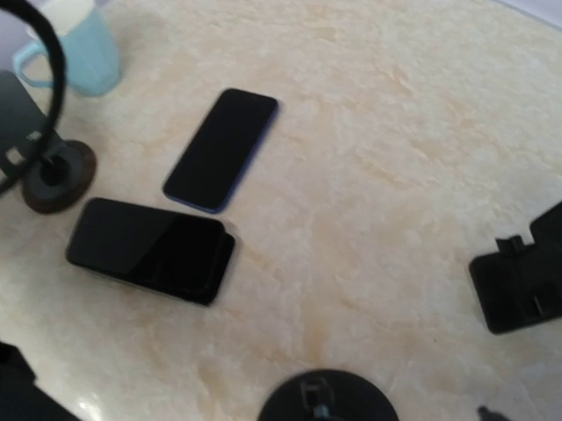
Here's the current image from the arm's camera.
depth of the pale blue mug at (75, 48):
44 cm
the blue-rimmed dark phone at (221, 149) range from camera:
45 cm
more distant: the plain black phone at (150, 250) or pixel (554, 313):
the plain black phone at (150, 250)
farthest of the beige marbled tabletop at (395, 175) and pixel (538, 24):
pixel (538, 24)
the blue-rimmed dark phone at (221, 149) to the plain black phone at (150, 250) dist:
13 cm
